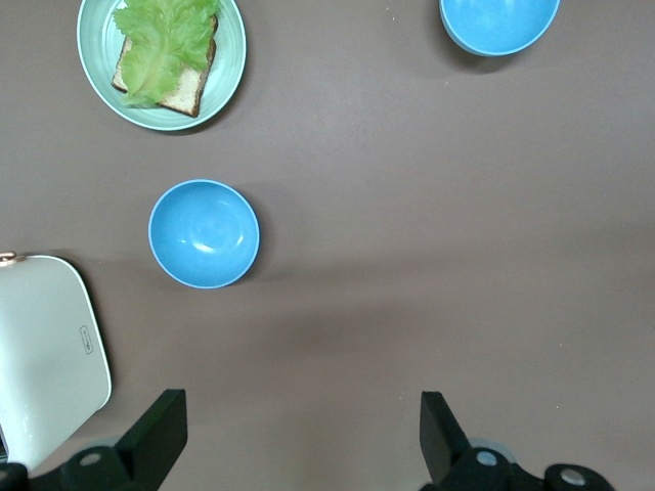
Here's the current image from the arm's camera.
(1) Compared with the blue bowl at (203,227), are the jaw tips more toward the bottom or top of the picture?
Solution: Bottom
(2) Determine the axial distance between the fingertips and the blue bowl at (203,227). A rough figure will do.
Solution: 14 inches
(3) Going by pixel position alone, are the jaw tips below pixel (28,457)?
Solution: No
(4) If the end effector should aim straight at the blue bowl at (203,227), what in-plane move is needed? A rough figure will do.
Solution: Left by 6 inches; up by 2 inches
